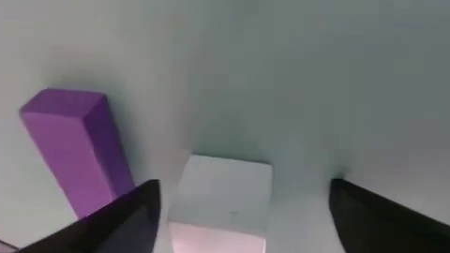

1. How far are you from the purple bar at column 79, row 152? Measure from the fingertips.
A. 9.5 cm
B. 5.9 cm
B
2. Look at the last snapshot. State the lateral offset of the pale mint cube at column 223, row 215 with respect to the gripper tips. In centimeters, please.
left 0.8 cm
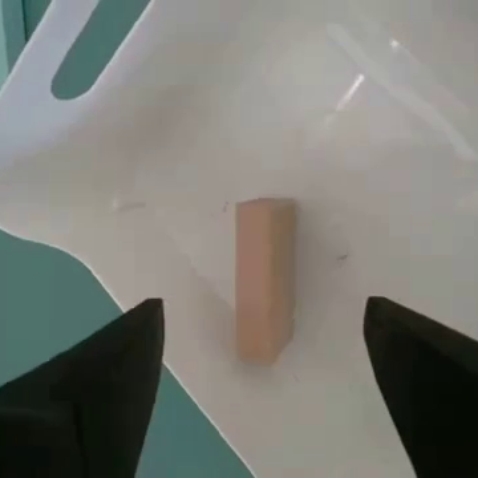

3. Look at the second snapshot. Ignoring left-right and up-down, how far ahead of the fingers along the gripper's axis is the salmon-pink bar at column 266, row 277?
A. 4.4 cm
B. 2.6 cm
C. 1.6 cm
A
